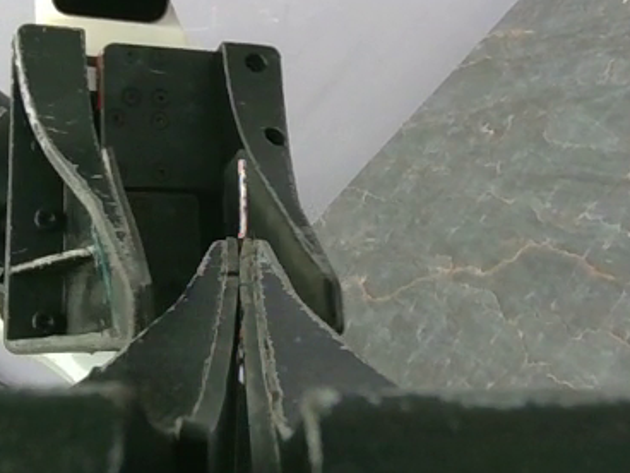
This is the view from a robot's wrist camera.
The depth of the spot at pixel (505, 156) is 58.6 cm.
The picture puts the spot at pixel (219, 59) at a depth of 24.5 cm.
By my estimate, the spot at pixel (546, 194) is 52.2 cm from the camera.
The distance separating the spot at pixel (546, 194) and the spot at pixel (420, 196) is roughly 13.9 cm.
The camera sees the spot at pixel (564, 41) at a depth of 62.7 cm.
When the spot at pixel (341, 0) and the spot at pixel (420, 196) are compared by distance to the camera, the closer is the spot at pixel (420, 196).
